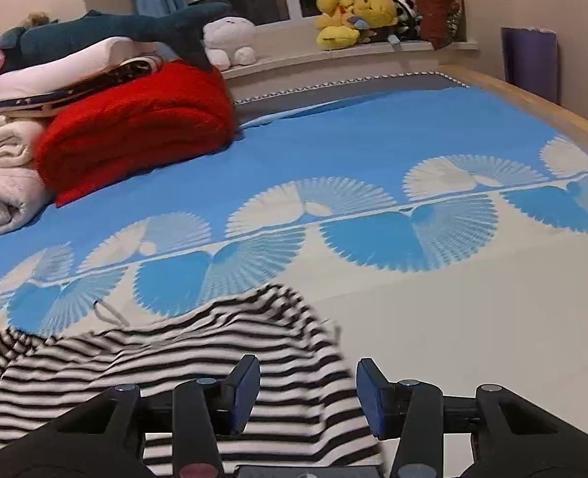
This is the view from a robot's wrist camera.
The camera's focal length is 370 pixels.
Prompt: I'd like the distance from the camera to the bed at (486,352).
Response: 30.1 cm

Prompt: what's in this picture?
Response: a gripper's fingers are over a bed with a striped garment laid out on it, with folded bedding to the left and plush toys on a ledge at the back.

Prompt: Tell me the distance from the viewpoint to the red blanket at (139,129).
Response: 85.4 cm

Prompt: Compare the depth of the surface at (448,255) and the surface at (195,126). Which is farther?
Response: the surface at (195,126)

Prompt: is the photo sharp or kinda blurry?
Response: it's a bit soft and grainy, but everything big is easy to make out.

